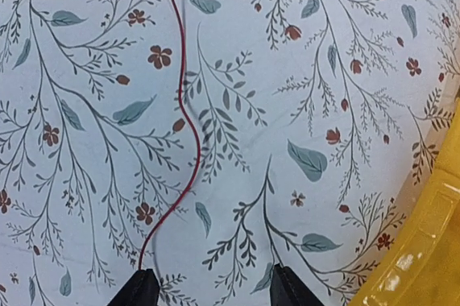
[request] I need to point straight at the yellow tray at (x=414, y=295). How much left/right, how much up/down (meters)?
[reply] right by 0.186, then down by 0.114
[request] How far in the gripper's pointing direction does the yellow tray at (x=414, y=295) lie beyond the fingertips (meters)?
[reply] 0.034
